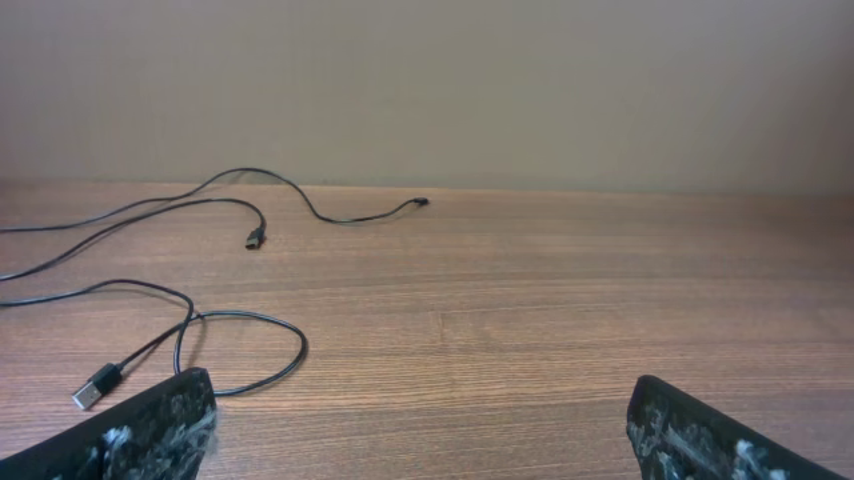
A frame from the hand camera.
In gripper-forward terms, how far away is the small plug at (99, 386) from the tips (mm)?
Around 143 mm.
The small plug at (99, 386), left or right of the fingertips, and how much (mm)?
Left: 219 mm.
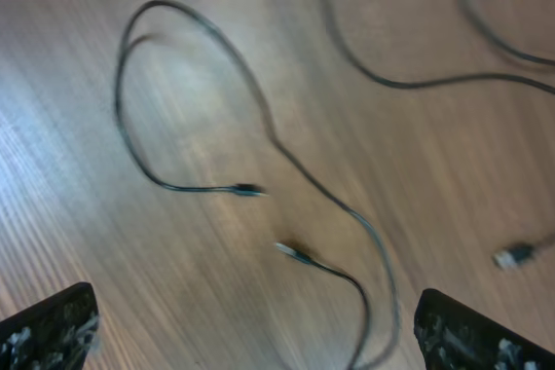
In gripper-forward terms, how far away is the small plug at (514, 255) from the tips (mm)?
Around 167 mm.
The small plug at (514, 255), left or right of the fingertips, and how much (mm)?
Right: 226 mm.
